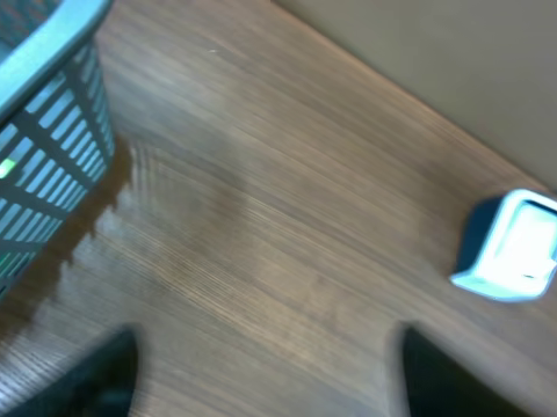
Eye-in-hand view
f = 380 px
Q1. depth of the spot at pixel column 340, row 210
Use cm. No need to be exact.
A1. 47 centimetres

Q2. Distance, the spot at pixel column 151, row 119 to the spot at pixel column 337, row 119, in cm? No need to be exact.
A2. 23 centimetres

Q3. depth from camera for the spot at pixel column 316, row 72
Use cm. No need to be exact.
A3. 50 centimetres

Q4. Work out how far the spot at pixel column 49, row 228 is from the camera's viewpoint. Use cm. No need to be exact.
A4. 33 centimetres

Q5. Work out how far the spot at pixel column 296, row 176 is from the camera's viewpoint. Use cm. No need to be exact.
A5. 47 centimetres

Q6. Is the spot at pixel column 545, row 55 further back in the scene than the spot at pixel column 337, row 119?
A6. no

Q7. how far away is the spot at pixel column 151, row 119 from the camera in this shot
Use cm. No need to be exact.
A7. 44 centimetres

